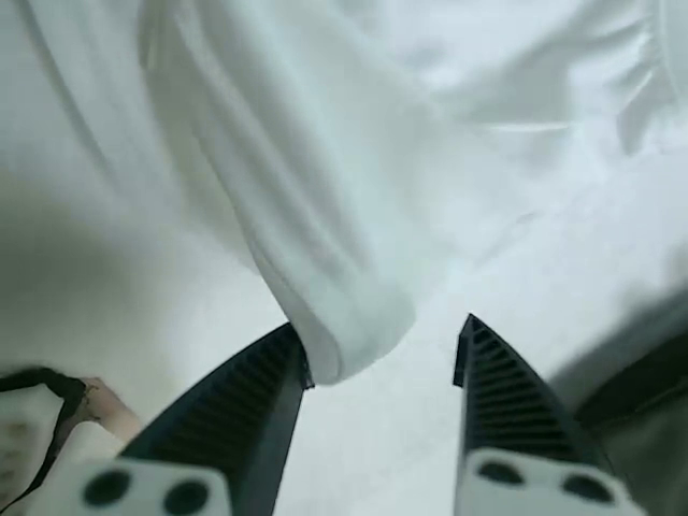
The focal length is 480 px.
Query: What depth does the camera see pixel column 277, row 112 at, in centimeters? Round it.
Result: 15
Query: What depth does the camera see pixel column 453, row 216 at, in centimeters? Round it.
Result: 17
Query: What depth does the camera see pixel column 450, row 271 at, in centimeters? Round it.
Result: 18
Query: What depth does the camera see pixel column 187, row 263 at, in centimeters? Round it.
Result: 16
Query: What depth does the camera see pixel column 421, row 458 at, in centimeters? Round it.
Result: 20
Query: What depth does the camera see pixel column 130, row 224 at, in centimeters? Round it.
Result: 15
